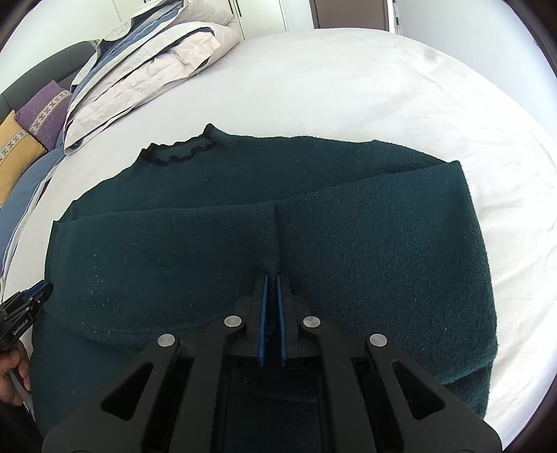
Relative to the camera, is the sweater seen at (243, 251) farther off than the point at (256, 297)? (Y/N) Y
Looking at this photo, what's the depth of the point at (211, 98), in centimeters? 30 cm
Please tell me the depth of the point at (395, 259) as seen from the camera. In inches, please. 4 in
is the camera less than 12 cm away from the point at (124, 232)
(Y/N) N
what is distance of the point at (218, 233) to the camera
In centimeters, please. 14 cm
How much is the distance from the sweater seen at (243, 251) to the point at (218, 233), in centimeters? 2 cm
